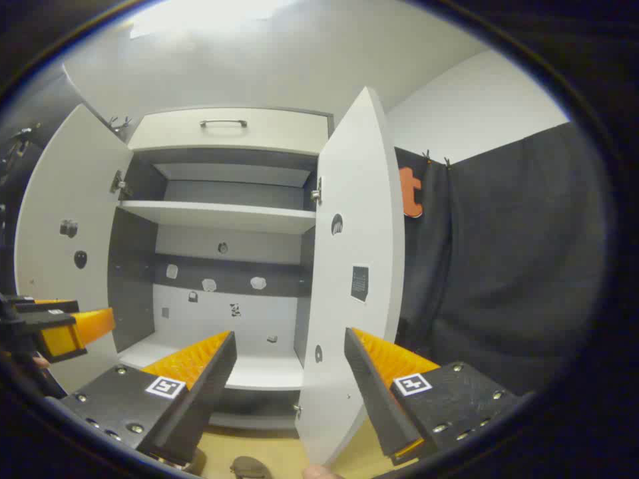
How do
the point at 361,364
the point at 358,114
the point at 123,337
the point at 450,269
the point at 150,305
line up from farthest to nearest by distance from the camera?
1. the point at 450,269
2. the point at 150,305
3. the point at 123,337
4. the point at 358,114
5. the point at 361,364

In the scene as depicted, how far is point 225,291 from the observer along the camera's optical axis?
604 millimetres

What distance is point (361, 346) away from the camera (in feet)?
0.376

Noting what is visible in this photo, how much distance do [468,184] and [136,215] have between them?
4.684 ft

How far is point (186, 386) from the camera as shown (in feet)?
0.188

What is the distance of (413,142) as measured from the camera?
5.362ft

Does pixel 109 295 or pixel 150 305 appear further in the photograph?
pixel 150 305

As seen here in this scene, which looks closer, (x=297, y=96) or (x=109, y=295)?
(x=109, y=295)

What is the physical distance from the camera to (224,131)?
39.3 centimetres

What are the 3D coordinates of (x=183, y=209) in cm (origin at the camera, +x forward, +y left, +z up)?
(39.3, 29.3, 7.6)

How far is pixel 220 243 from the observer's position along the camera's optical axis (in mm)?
624

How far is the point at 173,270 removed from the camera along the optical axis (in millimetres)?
561

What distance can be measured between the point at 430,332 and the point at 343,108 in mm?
2486

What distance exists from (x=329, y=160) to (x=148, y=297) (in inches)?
26.41

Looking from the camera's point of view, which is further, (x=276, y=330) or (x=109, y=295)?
(x=276, y=330)

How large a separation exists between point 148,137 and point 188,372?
571 millimetres

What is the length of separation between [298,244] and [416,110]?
2063 mm

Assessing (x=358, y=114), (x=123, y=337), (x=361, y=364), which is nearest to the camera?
(x=361, y=364)

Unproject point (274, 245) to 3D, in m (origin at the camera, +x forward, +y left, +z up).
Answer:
(0.673, 0.143, -0.020)

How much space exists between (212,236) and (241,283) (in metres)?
0.195

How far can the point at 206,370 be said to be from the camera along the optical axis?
0.076 m

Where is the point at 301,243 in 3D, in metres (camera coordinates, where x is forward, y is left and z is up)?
(0.692, 0.057, -0.013)

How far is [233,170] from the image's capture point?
0.540 metres
